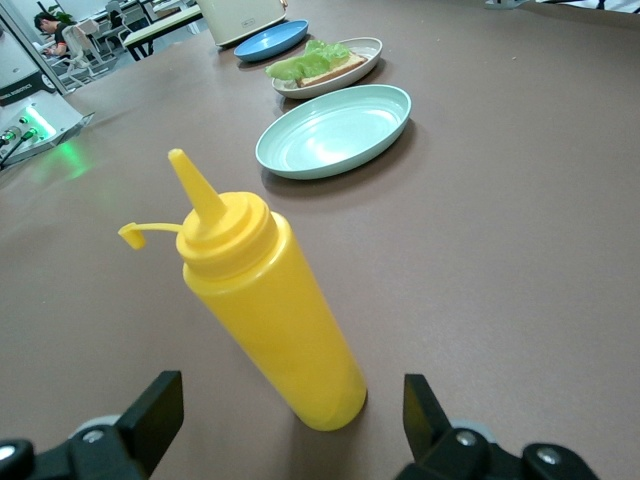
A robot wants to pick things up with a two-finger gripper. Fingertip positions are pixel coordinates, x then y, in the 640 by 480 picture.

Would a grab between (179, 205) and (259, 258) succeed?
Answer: Yes

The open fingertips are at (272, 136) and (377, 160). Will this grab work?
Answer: No

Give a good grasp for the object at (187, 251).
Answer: [[126, 264], [303, 196]]

